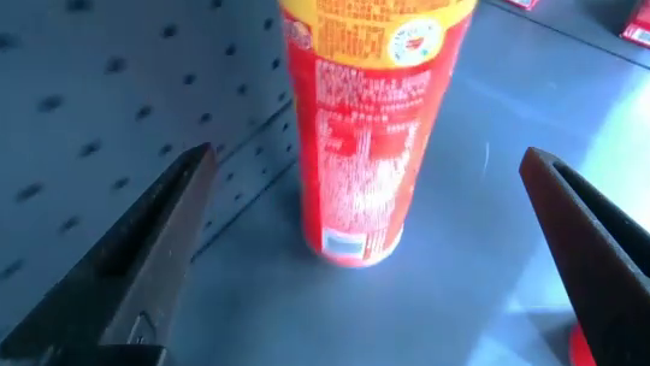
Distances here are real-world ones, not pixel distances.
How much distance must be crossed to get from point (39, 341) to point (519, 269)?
0.233 m

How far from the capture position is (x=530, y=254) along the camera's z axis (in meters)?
0.235

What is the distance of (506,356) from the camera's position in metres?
0.201

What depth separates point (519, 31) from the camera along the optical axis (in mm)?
372

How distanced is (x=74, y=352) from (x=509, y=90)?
339 millimetres

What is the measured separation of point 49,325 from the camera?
0.068 m

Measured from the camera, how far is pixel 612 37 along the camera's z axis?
37.2cm

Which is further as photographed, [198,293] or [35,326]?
[198,293]

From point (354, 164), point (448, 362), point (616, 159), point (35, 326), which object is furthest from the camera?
point (616, 159)

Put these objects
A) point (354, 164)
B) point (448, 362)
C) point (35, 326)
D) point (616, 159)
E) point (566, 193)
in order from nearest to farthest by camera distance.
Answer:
1. point (35, 326)
2. point (566, 193)
3. point (354, 164)
4. point (448, 362)
5. point (616, 159)

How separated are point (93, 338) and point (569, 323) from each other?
0.768 feet

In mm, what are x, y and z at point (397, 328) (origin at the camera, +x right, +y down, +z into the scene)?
(39, 77, 207)

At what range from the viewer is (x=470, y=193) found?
0.849 ft

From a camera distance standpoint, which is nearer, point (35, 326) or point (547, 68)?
point (35, 326)

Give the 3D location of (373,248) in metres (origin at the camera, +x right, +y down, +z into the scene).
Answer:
(0.024, 0.032, 0.195)

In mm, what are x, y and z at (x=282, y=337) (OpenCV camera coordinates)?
(-22, 80, 203)

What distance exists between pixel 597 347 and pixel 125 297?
0.100m

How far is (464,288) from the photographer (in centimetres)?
22.1

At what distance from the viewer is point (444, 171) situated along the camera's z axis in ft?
0.878

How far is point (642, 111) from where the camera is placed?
316 mm

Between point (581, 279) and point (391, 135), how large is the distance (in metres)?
0.069

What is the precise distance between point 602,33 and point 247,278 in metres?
0.410
